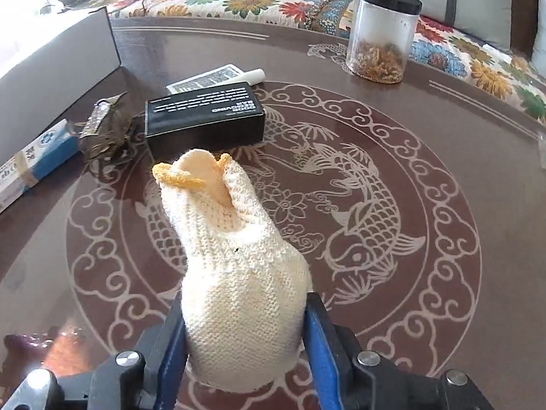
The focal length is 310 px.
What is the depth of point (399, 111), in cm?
29.9
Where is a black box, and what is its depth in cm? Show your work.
Pixel: (206, 120)
Opposite edges: (144, 133), (264, 110)
Apparent size = √((264 - 144)² + (133 - 110)²) = 122 px
Actual size ≈ 10.1 cm
Distance = focal length · actual size / apparent size = 310 · 10.1 / 122 = 25.7 cm
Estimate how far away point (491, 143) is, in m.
0.274
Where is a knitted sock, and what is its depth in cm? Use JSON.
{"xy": [240, 259], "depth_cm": 10.5}
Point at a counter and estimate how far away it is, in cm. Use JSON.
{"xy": [463, 328], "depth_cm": 16.7}
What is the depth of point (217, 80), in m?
0.311
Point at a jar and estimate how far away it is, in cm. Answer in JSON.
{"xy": [384, 30], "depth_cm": 28.7}
